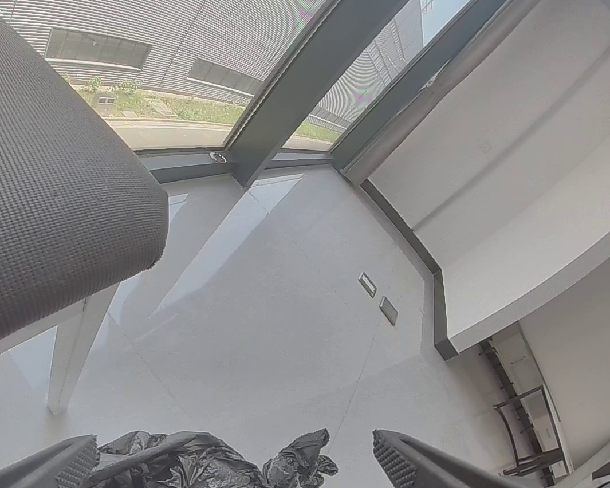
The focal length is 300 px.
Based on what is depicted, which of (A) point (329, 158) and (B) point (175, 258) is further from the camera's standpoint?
(A) point (329, 158)

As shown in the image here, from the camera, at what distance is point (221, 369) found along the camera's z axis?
60.2cm

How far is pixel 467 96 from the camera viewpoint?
2361mm

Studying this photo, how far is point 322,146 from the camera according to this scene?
2.324 metres

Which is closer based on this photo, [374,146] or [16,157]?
[16,157]

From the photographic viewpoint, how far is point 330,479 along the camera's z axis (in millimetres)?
612

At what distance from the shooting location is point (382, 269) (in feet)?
5.836

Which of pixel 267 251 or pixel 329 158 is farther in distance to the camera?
pixel 329 158

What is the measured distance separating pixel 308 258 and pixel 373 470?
790mm

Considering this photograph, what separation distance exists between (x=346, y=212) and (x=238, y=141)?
987 mm

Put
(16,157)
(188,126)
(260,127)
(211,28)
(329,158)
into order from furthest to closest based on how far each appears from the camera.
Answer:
(329,158) > (260,127) > (188,126) > (211,28) > (16,157)

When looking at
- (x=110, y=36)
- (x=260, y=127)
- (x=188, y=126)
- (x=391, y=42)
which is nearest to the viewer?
(x=110, y=36)

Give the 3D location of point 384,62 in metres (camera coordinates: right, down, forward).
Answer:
(0.569, -1.194, 1.876)

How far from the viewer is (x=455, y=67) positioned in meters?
2.127

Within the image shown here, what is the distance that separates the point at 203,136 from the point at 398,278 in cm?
145.5

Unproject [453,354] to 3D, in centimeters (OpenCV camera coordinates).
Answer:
(91.2, 61.2, 165.9)

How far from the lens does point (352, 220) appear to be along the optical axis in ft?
6.451

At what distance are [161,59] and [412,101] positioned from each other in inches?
85.53

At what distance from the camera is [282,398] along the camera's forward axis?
67.3 centimetres

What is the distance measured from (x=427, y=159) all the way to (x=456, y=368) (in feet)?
5.637

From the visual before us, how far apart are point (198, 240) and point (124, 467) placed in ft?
2.292

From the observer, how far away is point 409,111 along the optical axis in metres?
2.338

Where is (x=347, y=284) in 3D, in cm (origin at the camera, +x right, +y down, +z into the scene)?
(18.8, 17.4, 131.5)
